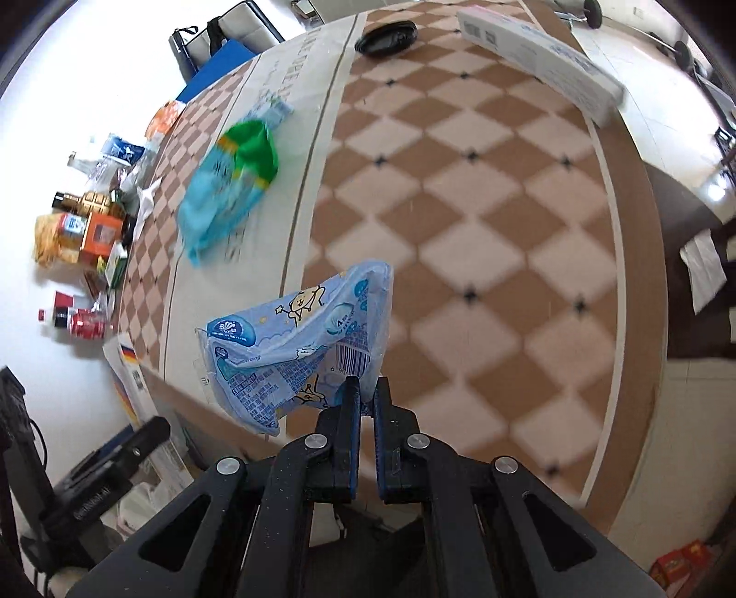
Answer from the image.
<question>Tell me how far into the scene pixel 517,240 sits, measured from the camera. I need it in mm.</question>
<answer>176 millimetres</answer>
<question>Looking at this photo, what's the depth of pixel 603,233, in mm?</question>
<answer>147 millimetres</answer>
<question>Need the farther of pixel 396,137 and the crumpled light-blue tissue wrapper located at 299,340 from the camera.</question>
<answer>Pixel 396,137</answer>
